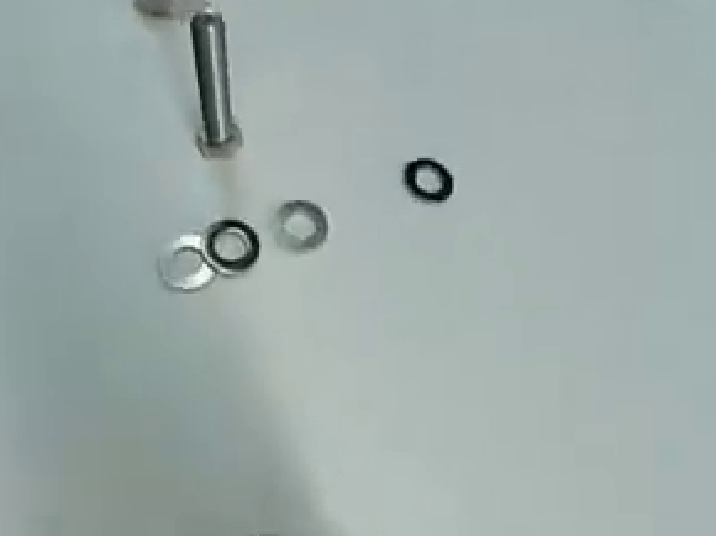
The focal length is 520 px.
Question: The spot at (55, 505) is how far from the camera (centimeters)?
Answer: 13.4 centimeters

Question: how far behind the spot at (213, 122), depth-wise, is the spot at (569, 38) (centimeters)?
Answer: 9.3 centimeters

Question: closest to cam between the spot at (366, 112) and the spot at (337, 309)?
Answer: the spot at (337, 309)

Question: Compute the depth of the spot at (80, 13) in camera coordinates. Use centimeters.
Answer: 20.9 centimeters

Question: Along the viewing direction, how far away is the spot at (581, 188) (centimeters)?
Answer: 22.1 centimeters

